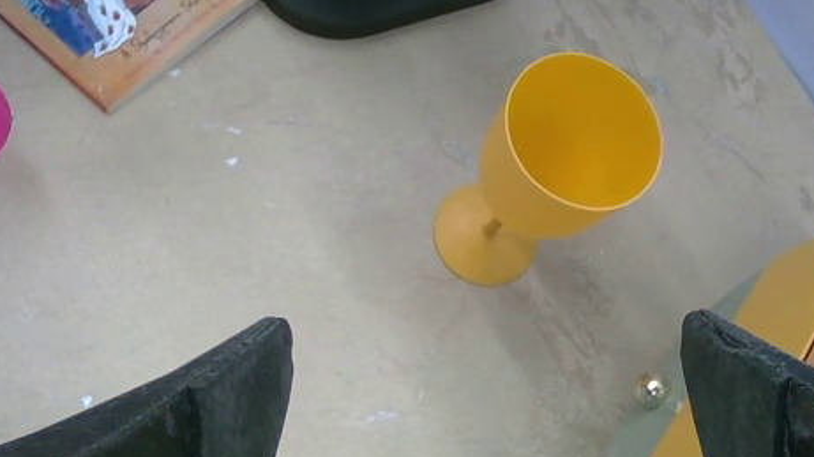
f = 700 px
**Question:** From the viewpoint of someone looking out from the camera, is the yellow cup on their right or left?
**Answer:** Right

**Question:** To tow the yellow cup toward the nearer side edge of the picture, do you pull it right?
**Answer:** Yes

